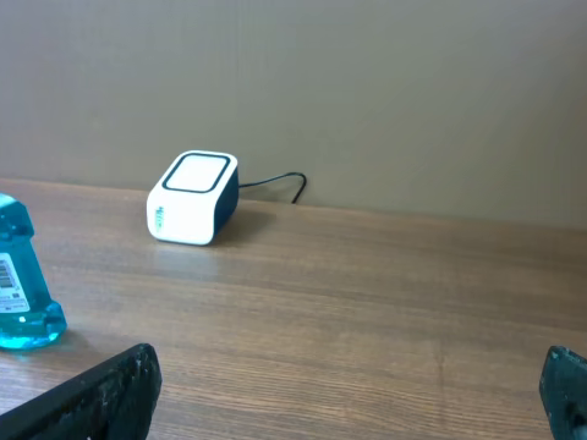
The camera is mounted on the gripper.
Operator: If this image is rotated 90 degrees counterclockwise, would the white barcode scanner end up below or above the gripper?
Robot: below
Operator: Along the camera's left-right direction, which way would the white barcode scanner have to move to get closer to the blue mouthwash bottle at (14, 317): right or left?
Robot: left
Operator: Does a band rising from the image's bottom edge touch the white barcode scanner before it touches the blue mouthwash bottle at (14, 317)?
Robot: no
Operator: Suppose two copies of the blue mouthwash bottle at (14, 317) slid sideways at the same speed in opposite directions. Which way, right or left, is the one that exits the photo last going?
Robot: right
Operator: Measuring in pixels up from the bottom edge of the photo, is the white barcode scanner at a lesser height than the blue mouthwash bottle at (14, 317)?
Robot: no
